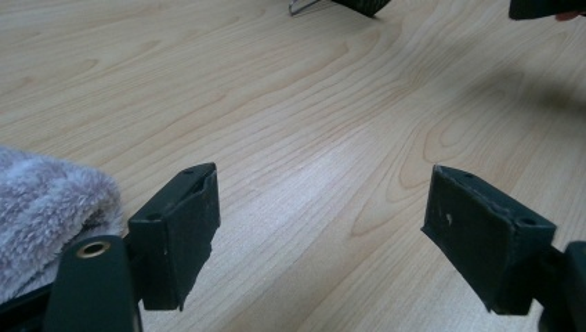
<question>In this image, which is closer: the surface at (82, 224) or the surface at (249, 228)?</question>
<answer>surface at (82, 224)</answer>
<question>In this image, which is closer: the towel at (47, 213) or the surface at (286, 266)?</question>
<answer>towel at (47, 213)</answer>
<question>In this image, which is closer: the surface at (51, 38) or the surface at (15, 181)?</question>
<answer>surface at (15, 181)</answer>
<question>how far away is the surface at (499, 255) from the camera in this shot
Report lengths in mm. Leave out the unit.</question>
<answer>65</answer>
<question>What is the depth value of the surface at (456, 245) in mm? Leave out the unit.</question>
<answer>79</answer>
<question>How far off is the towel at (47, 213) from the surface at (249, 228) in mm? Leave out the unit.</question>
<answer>77</answer>
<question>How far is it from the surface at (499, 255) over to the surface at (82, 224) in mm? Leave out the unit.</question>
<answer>132</answer>
